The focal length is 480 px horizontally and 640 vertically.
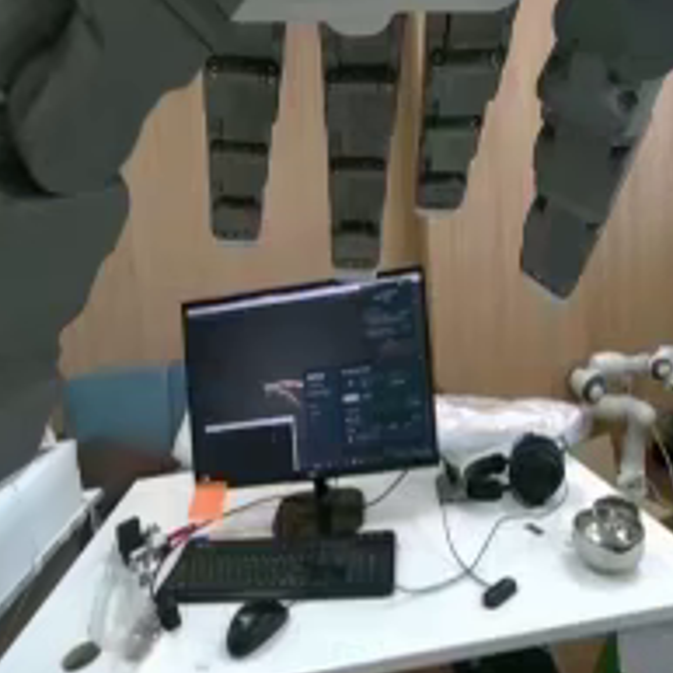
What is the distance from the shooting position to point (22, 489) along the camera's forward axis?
1055 mm

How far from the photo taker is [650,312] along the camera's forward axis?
3.035 meters

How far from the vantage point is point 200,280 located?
113.48 inches

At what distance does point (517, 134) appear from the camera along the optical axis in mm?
2779

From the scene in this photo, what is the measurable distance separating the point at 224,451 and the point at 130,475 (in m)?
1.404

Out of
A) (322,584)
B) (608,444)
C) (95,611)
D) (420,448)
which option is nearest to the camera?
(95,611)

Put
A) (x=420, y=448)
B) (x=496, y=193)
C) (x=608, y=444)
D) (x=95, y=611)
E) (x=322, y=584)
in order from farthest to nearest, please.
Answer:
(x=496, y=193) → (x=608, y=444) → (x=420, y=448) → (x=322, y=584) → (x=95, y=611)

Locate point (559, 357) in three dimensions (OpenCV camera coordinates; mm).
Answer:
(1356, 97, 2901)

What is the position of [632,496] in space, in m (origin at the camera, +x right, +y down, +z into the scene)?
(1.686, 0.688, 2.687)

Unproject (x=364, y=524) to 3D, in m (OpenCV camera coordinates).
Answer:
(0.061, 0.310, 1.032)

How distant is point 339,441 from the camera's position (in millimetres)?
1050

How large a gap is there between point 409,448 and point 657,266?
276.7 centimetres

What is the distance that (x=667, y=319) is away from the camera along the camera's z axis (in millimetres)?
3054

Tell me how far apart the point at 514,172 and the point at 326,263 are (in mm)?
1169

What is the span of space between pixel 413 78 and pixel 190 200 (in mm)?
1443

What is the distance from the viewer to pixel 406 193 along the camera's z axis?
296.3cm

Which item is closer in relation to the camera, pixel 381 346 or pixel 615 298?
pixel 381 346

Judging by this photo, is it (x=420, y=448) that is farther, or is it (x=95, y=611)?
(x=420, y=448)

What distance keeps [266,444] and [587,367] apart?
7.468 ft

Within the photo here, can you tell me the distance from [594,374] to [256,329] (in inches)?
88.89

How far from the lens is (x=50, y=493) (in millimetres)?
1165

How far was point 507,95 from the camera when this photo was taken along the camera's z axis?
275.6 cm

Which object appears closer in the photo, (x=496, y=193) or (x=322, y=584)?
(x=322, y=584)
